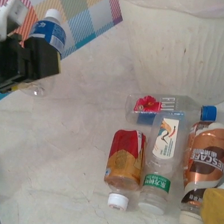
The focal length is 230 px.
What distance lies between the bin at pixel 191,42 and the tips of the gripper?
32.3 cm

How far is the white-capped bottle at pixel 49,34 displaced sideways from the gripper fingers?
left 6.1 cm

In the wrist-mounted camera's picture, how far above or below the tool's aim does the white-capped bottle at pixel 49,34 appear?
up 3.4 cm

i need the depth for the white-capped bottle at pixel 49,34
35.4 cm

